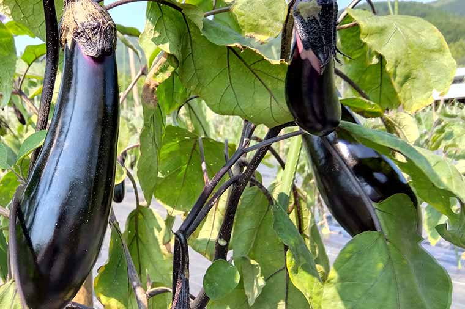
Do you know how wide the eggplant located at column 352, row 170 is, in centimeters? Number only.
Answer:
6.7
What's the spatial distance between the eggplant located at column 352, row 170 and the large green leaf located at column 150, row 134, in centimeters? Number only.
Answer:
18.5
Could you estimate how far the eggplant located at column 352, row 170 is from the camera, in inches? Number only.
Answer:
25.1
